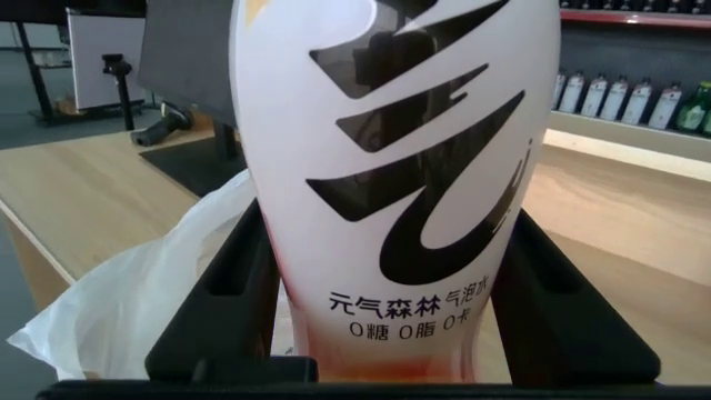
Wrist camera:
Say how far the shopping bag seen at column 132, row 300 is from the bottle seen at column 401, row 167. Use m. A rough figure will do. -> 0.33 metres
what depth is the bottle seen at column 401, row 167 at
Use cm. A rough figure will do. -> Approximately 6 centimetres.
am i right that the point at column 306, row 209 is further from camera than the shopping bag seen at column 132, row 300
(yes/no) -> no
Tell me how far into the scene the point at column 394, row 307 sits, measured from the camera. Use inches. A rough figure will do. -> 3 inches from the camera.
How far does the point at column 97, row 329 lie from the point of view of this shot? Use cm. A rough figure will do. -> About 27 centimetres from the camera.
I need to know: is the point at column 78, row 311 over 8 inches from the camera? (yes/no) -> yes
